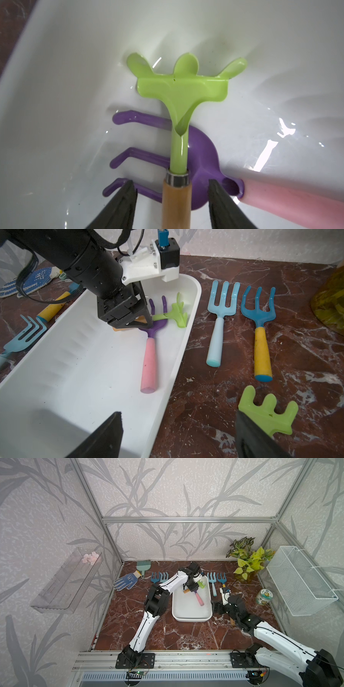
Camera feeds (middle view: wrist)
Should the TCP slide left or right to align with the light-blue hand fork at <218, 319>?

right

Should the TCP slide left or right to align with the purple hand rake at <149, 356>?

left

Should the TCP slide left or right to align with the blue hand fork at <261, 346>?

right

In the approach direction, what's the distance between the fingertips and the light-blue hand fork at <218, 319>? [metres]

0.210

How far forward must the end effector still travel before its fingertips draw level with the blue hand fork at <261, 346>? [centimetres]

15.1

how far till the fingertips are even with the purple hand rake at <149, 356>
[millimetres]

149

